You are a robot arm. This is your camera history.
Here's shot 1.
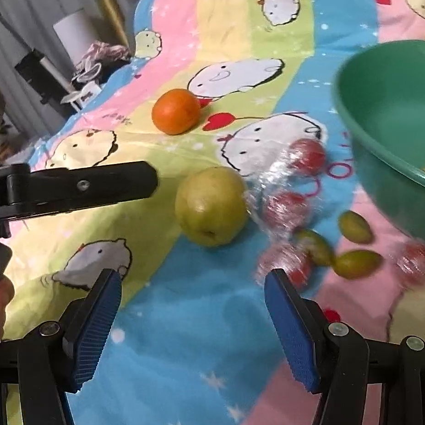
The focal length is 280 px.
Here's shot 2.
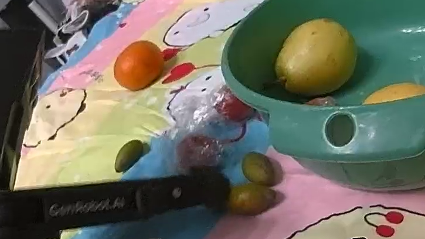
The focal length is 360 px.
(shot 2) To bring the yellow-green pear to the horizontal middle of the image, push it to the left.
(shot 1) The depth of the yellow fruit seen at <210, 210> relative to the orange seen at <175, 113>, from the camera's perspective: closer.
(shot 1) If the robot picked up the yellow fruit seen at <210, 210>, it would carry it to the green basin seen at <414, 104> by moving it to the right in the frame.
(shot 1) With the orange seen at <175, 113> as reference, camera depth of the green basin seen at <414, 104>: closer.
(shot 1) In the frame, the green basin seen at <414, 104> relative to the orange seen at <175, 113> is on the right.
